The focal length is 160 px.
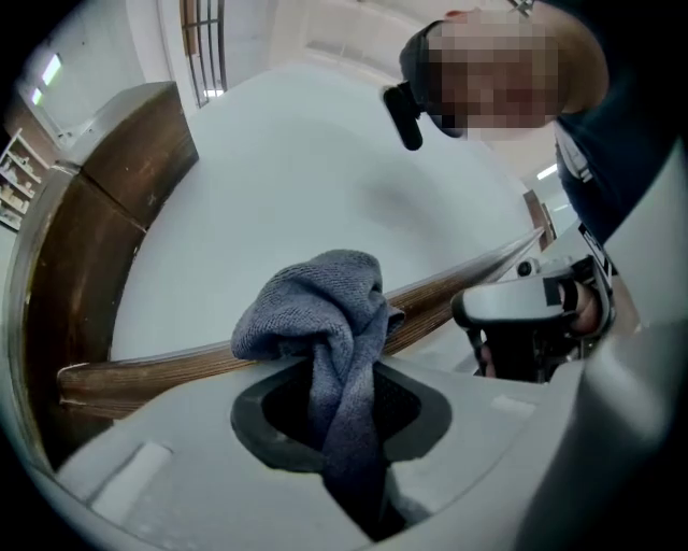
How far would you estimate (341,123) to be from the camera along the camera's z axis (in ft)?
1.510

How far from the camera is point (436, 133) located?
604mm

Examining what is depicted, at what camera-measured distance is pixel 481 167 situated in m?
0.662

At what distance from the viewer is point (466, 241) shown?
1.657 feet
